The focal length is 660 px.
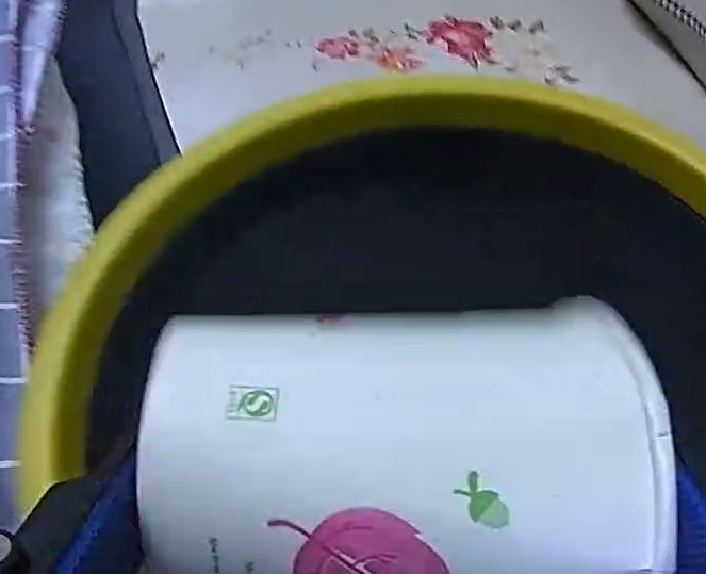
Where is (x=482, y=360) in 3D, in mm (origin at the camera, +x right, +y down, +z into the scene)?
(20, 12, 102)

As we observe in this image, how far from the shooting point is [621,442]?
0.09 metres

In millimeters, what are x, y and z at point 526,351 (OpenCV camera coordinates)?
(28, 11, 103)

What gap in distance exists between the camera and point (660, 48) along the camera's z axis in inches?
39.73

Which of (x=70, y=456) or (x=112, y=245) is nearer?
(x=70, y=456)

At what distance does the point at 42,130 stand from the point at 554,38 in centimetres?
99.5

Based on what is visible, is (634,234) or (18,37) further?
(18,37)

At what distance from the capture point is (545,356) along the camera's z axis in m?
0.10

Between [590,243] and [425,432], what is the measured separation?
0.500 ft

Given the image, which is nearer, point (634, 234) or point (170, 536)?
point (170, 536)

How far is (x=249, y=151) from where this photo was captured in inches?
8.32

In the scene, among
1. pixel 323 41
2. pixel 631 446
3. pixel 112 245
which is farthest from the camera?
pixel 323 41

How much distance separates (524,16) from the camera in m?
1.09

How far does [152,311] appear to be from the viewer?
0.20m

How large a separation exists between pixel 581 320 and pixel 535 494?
0.03 m

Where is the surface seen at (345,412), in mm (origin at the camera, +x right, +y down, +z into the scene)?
(-1, 19, 99)

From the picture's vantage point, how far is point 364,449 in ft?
0.32

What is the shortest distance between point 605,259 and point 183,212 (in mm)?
147

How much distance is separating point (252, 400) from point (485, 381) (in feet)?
0.12

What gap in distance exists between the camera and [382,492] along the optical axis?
3.79 inches

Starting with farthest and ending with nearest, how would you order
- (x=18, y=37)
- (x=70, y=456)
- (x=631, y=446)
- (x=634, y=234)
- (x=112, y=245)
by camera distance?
(x=18, y=37) > (x=634, y=234) > (x=112, y=245) > (x=70, y=456) > (x=631, y=446)

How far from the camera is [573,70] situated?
978 mm

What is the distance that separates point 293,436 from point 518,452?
0.112 ft
